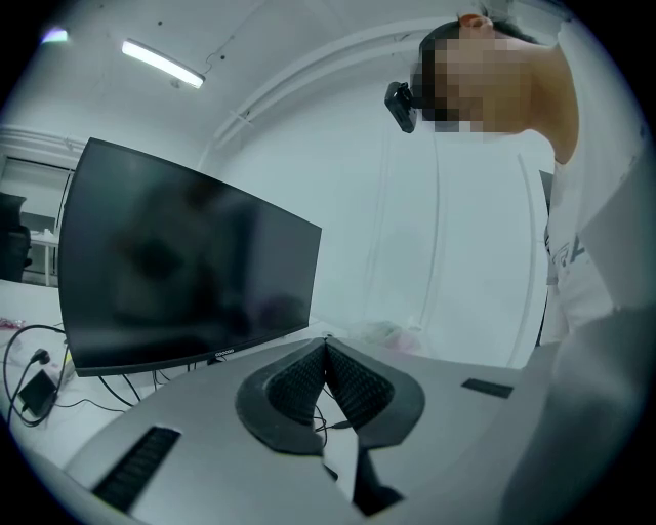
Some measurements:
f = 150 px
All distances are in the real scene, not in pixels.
What is the distance between the spot at (230,288) and the spot at (286,127), measured point to point? 2029 mm
camera to the spot at (286,127) distance pls 1449 mm
Is distance camera to the spot at (230,288) smaller than 200 mm? Return a boolean. false
How far does the camera sit from the spot at (231,165)? 2203 mm
I want to know how far the spot at (241,211) is from the camera. 295 mm
Estimate the distance between the camera and the spot at (229,322). 298 mm
